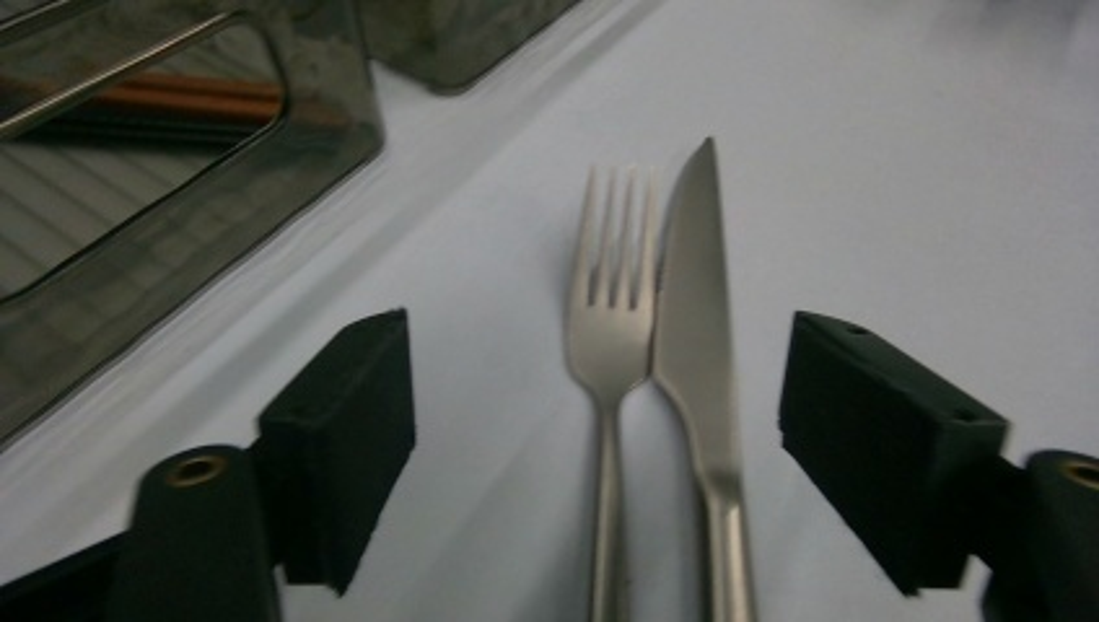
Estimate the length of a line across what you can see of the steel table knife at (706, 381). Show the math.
Real span ≈ 2.0 cm
Endpoints: (660, 385), (732, 379)
Apparent span = √((732 - 660)² + (385 - 379)²) = 72 px
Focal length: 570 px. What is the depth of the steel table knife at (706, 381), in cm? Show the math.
Distance = focal length × real span / apparent span = 570 × 2.0 / 72 = 15.8 cm
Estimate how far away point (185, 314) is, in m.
0.156
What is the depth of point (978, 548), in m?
0.066
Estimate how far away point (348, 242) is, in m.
0.174
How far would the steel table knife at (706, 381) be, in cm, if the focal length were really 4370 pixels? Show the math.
Distance = focal length × real span / apparent span = 4370 × 2.0 / 72 = 121.4 cm
